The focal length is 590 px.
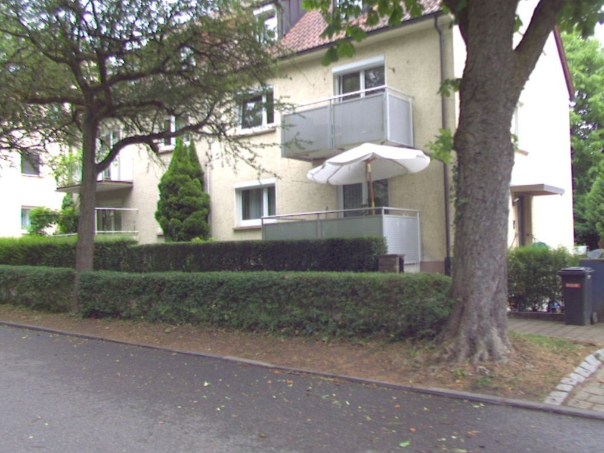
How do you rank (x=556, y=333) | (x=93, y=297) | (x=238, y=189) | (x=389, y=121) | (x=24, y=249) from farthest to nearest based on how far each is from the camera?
1. (x=24, y=249)
2. (x=238, y=189)
3. (x=389, y=121)
4. (x=93, y=297)
5. (x=556, y=333)

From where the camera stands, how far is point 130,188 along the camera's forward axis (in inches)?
912

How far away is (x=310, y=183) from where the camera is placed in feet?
57.3

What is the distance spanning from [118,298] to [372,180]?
7.06 m

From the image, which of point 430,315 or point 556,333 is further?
point 556,333

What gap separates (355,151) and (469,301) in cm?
763

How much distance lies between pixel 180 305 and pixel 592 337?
663 cm

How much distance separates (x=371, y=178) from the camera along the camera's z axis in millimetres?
14141

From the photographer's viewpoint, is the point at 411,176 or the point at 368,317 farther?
the point at 411,176

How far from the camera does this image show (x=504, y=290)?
645 centimetres

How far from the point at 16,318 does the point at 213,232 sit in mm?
7774

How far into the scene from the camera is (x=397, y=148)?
44.6 ft

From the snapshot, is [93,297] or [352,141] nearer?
[93,297]

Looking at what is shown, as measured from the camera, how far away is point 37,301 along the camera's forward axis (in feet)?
43.9

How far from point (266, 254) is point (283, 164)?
4.63 m

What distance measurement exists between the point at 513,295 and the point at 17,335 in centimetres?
878

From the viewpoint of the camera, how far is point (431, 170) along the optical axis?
48.8ft

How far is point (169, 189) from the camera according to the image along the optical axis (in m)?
19.8

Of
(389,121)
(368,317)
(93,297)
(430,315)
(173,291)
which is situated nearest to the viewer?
(430,315)

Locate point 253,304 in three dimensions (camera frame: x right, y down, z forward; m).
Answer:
(-0.74, 1.19, 9.40)

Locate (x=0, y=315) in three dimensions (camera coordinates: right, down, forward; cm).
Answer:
(-665, 191, 1378)

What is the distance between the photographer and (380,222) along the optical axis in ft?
44.8

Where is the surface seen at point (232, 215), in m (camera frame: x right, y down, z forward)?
(-2.23, -0.35, 19.59)
